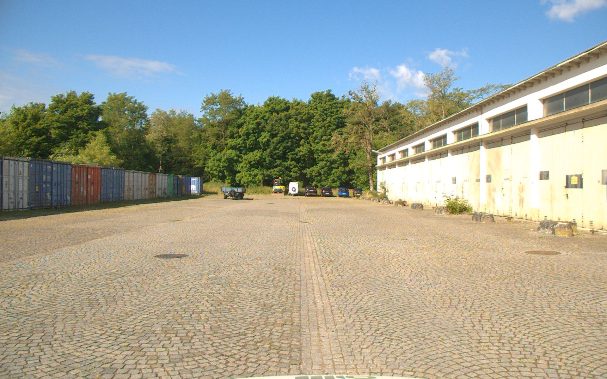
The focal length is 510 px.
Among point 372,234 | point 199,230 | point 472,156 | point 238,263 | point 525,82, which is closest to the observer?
point 238,263

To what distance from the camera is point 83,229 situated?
17658mm

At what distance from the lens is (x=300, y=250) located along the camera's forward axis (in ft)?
41.5

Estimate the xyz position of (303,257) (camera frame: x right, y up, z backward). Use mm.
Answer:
(-99, -1508, -11295)

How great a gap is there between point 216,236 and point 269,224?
5442mm

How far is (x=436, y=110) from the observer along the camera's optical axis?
68099mm

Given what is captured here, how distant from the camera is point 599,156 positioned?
55.4 ft

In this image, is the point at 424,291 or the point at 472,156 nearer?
the point at 424,291

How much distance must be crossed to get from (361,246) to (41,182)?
21580 mm

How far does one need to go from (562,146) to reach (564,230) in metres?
5.71

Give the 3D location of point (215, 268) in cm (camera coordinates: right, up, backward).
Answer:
(-170, -144, -934)

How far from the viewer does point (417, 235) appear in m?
15.6

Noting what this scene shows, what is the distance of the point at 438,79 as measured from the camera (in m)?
66.5

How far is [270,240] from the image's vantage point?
14906 mm

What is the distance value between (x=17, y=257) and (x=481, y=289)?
937 centimetres

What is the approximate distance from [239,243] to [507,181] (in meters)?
15.6

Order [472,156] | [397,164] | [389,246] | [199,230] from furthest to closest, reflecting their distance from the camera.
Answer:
[397,164], [472,156], [199,230], [389,246]

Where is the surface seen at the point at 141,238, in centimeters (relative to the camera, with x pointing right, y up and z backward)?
(-491, -146, -1501)

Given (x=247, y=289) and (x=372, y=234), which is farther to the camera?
(x=372, y=234)

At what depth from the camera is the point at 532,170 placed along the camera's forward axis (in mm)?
21405

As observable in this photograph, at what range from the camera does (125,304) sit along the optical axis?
21.3ft

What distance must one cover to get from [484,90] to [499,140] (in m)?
54.2

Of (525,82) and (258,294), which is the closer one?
(258,294)
